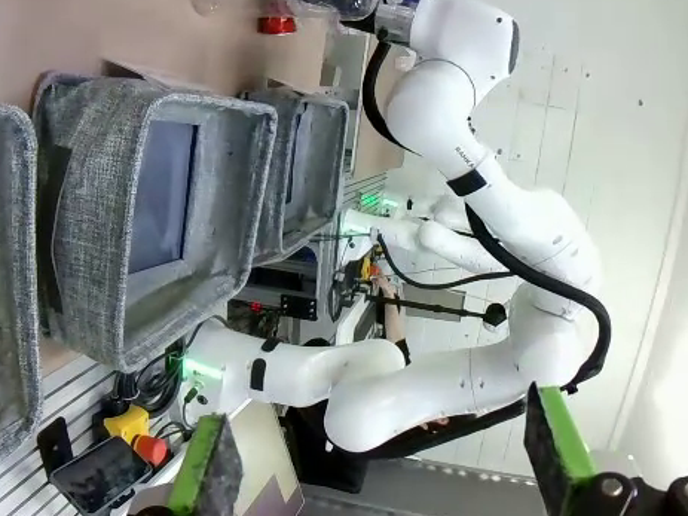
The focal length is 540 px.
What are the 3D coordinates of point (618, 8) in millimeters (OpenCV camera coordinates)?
(1731, -1607, 2863)

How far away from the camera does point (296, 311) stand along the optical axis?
2.109 m

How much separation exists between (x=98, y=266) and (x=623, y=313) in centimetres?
363.5

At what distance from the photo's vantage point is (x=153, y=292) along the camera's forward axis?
0.554m

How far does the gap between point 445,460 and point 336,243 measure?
2412mm

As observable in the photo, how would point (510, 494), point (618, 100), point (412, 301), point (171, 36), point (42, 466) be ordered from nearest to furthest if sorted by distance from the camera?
point (171, 36), point (42, 466), point (412, 301), point (618, 100), point (510, 494)

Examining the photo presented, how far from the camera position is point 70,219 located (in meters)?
0.353

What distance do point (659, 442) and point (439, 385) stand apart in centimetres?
283.4

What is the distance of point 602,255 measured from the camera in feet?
10.744

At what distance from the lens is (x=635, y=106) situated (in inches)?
117.67

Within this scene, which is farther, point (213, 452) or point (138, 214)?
point (138, 214)

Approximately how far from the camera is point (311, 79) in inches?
38.36

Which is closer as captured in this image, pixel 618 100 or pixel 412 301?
pixel 412 301

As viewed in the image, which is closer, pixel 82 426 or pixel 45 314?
pixel 45 314

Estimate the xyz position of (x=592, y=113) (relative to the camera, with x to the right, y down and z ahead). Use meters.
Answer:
(1.564, -0.924, 3.085)

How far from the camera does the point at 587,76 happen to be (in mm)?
3035

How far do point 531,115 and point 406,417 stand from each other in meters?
2.875

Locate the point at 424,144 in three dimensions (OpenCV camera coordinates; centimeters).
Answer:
(9.3, -13.2, 61.3)

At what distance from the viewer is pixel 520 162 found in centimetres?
328.8

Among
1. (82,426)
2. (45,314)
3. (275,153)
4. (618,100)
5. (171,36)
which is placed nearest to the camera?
(45,314)

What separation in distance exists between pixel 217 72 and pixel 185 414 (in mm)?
611

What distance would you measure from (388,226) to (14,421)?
69.14 inches

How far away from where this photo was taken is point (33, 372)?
1.051 ft
